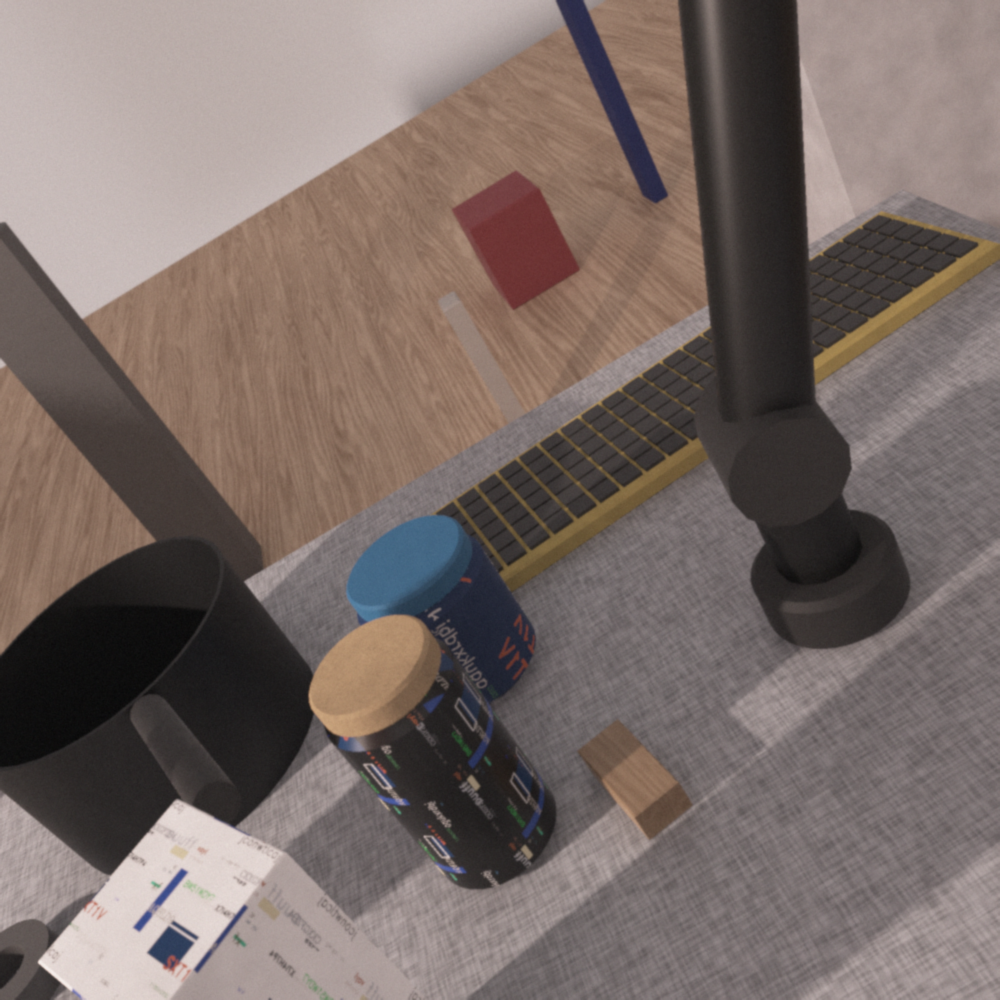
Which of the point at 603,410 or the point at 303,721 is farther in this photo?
the point at 603,410

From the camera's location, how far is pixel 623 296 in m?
2.629

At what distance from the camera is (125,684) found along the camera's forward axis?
84.9 cm

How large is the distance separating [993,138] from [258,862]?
1.289 meters

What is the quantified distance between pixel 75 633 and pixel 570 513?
0.370 metres

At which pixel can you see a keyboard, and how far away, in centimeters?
(663, 398), 82.3 centimeters

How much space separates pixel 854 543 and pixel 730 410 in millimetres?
106

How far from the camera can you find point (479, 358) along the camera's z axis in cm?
215.3

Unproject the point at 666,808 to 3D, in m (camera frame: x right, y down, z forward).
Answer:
(0.081, 0.150, 0.548)

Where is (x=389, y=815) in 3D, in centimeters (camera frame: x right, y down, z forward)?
(-6.4, 18.2, 65.2)

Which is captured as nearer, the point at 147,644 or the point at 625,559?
the point at 625,559

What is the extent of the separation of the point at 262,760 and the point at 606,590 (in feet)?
0.794

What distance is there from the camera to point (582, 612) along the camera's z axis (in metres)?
0.709

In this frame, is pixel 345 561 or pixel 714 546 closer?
pixel 714 546

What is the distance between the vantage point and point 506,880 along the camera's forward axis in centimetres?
56.6

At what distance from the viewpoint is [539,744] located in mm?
638

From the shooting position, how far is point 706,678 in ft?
2.022

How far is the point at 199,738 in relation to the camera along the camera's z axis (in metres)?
0.680

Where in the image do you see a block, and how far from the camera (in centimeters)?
[635, 779], 55.8 centimeters
